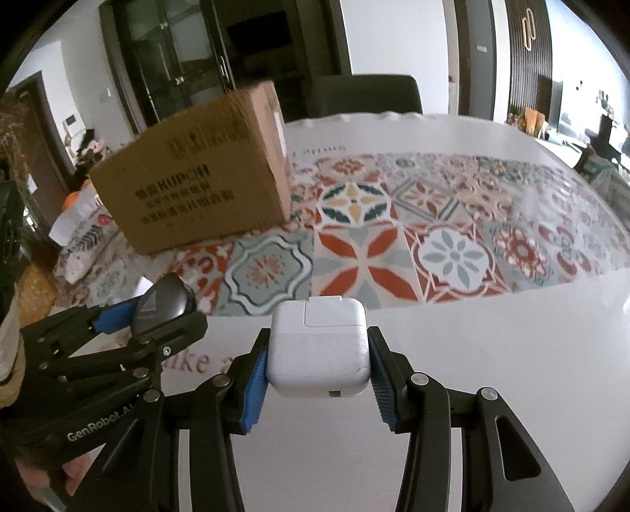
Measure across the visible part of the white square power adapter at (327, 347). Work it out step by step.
Real size: about 4.2 cm
Endpoints: (268, 349), (368, 346)
Size in the image = sqrt((368 - 268)^2 + (349 - 346)^2) = 100 px
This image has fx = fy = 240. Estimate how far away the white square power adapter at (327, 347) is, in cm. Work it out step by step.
Depth = focal length * real size / size in the image = 240 * 4.2 / 100 = 10.1 cm
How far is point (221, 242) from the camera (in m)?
0.271
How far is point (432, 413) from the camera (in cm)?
5.7
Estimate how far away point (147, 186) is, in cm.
20.4
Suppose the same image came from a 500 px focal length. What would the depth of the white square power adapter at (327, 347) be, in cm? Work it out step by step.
Depth = focal length * real size / size in the image = 500 * 4.2 / 100 = 21.0 cm
